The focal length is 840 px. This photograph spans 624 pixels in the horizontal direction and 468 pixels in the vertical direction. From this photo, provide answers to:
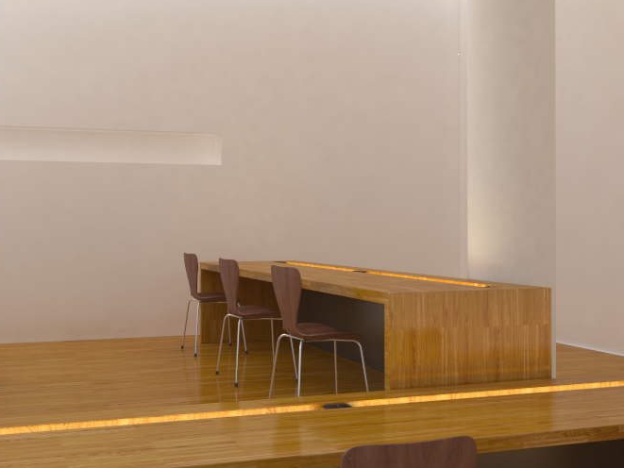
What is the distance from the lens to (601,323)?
233 inches

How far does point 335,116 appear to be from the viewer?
719 cm

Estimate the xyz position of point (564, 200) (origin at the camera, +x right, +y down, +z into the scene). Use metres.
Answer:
(1.86, -0.25, 6.28)

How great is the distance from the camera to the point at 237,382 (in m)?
4.56

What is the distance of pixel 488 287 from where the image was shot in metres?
3.68

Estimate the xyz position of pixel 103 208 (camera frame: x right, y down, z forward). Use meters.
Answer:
(-1.63, -0.20, 6.48)

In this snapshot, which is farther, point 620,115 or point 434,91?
point 434,91

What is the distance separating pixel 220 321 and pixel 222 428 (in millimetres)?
3676

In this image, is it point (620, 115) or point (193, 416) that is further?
point (620, 115)

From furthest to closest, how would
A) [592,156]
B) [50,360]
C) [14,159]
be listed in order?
[14,159], [592,156], [50,360]

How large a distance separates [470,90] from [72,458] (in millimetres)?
2760

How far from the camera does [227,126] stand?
6.84 m

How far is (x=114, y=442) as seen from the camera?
2.46 metres

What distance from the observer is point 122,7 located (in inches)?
257

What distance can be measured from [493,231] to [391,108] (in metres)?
3.47

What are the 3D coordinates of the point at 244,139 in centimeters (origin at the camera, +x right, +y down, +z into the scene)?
(-56, -78, 689)

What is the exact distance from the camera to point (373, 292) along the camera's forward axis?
11.3 ft

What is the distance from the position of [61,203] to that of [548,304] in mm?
4070

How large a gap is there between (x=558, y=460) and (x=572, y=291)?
112 inches

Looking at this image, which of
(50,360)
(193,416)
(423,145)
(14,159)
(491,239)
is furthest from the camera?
(423,145)

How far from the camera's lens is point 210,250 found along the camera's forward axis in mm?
6797

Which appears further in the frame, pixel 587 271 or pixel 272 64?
pixel 272 64

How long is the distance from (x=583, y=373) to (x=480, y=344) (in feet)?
6.07
